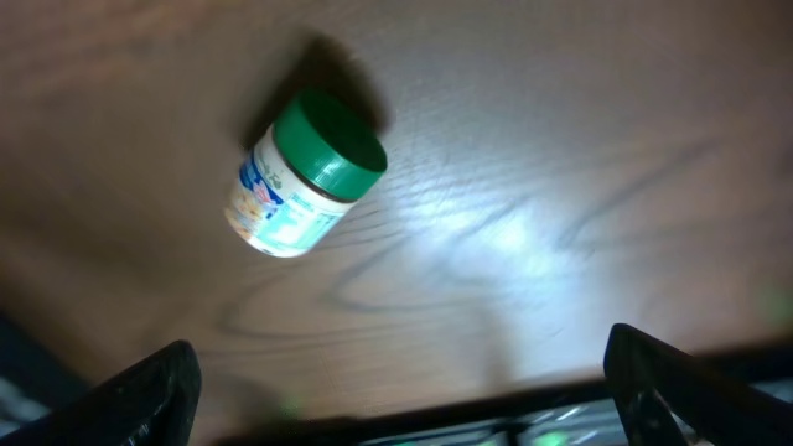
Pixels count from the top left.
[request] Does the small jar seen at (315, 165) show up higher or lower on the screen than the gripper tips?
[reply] Higher.
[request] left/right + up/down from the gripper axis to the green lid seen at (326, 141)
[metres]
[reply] Left: 0.035 m, up: 0.022 m.
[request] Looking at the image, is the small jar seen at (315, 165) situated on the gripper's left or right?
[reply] Left.
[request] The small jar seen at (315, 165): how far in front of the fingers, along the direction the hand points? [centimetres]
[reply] 13.2 cm.
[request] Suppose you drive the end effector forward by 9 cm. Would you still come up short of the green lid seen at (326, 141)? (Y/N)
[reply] Y.
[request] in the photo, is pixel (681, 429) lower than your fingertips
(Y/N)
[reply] Y.
